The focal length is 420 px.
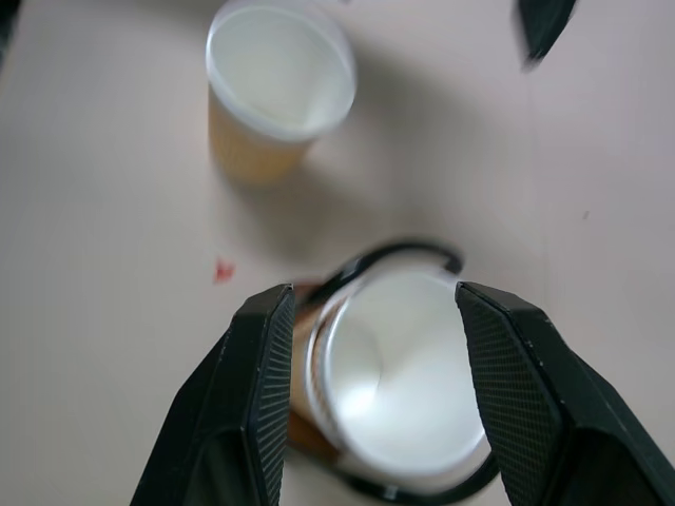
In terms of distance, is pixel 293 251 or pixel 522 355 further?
pixel 293 251

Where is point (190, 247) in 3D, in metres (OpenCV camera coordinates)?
(-0.083, -0.004, 0.242)

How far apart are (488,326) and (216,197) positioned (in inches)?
8.07

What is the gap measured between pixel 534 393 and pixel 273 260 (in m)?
0.205

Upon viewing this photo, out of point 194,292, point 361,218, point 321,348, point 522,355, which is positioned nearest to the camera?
point 522,355

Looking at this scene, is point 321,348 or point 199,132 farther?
point 199,132

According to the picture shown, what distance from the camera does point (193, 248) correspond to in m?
0.242

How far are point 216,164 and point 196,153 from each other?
1.4 cm

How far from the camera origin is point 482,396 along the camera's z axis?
0.088 meters

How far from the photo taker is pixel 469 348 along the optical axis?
9.8cm

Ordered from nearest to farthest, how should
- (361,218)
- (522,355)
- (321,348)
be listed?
(522,355) → (321,348) → (361,218)

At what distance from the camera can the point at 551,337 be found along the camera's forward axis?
72mm

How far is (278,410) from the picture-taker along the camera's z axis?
0.249 ft

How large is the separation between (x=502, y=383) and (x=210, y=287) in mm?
194

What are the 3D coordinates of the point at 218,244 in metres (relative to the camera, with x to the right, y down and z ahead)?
(-0.068, -0.006, 0.248)

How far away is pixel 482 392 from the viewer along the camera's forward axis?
0.088 meters

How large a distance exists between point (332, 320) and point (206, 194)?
0.129 metres

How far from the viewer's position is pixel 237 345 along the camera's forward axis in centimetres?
7.1

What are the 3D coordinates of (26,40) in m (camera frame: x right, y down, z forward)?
(-0.172, -0.120, 0.231)

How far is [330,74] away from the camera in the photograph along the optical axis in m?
0.220

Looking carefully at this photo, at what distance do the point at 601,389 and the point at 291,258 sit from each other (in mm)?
211

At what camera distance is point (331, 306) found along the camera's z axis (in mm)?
178

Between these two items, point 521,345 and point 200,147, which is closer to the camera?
point 521,345
